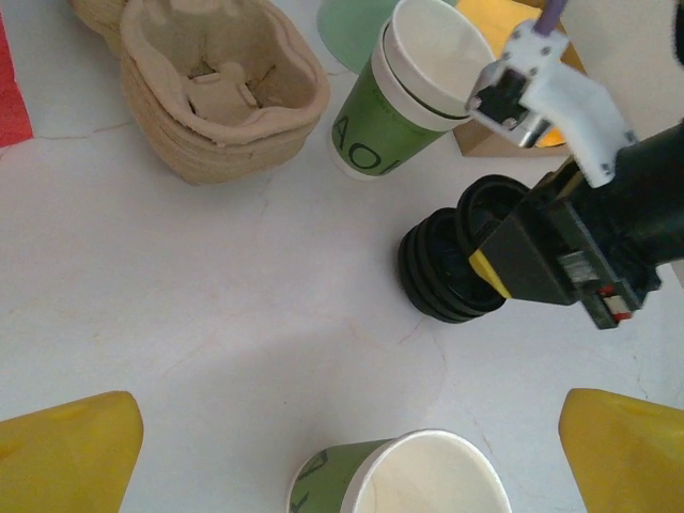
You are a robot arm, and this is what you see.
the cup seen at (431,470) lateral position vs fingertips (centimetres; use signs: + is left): -4
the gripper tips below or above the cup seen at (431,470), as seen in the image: above
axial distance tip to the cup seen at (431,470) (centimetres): 8
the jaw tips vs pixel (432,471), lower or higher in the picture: higher
